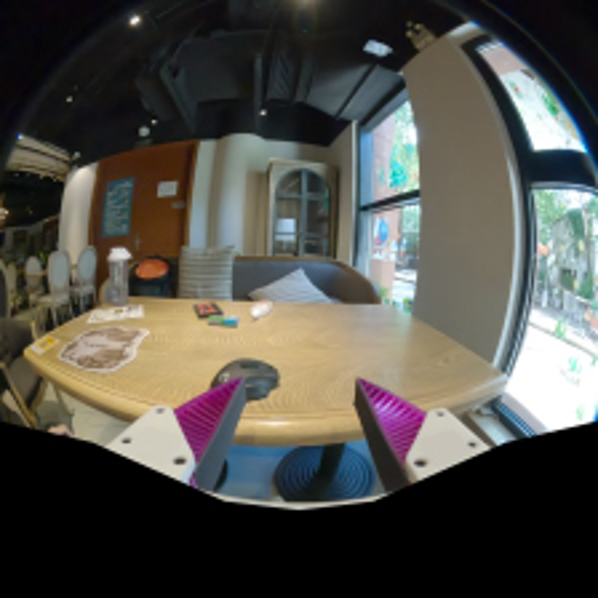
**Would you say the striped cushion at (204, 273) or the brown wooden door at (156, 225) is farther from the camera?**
The brown wooden door.

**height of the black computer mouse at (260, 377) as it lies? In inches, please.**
1.4 in.

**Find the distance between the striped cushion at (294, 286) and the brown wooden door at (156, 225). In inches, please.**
100.1 in.

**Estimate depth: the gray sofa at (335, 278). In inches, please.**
71.7 in.

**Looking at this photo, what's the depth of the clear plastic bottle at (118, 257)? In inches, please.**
26.0 in.

